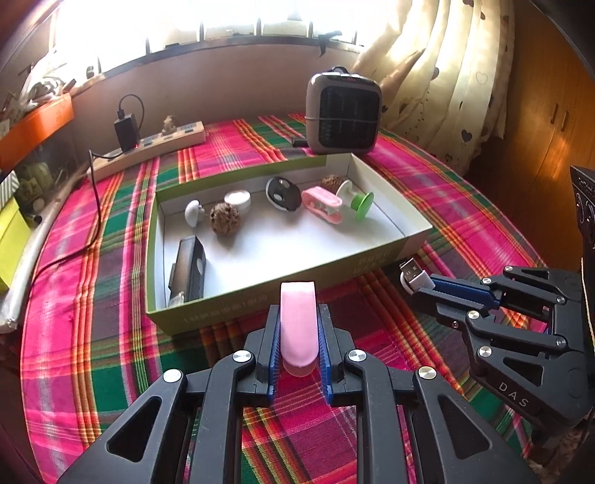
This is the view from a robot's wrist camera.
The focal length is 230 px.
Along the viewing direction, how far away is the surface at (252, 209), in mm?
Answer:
Approx. 238 millimetres.
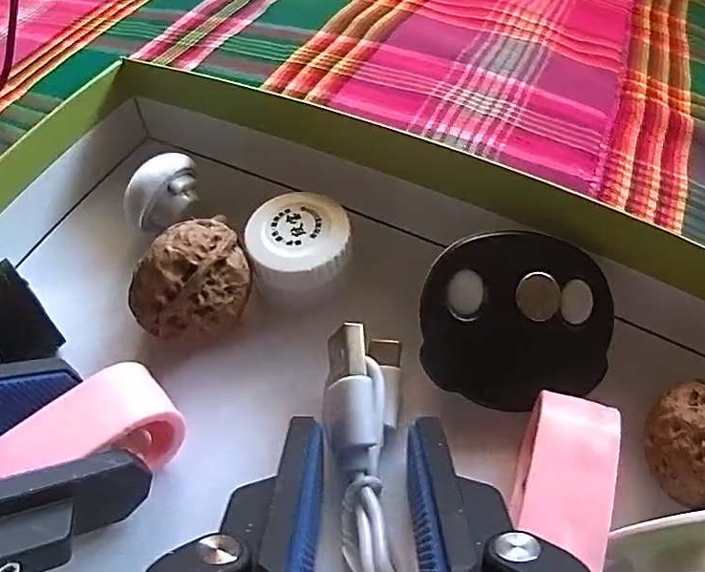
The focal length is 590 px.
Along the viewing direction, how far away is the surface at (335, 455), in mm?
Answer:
Approx. 122 millimetres.
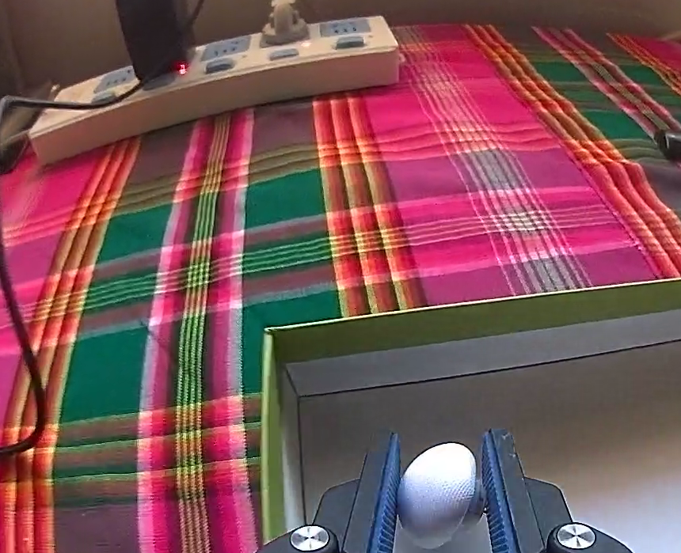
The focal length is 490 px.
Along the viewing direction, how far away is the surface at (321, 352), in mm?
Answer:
Approx. 131 millimetres.
